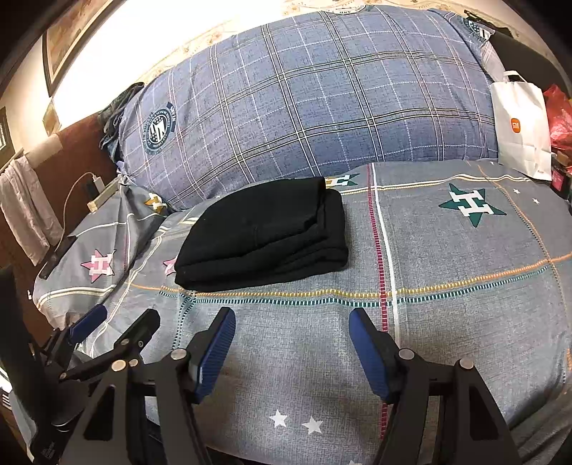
Point (460, 183) lies at a distance from the pants near (265, 233) of about 32 cm.
Point (386, 174) lies at a distance from point (386, 103) of about 18 cm.
Point (277, 300) lies at a distance from point (308, 202) of about 11 cm.
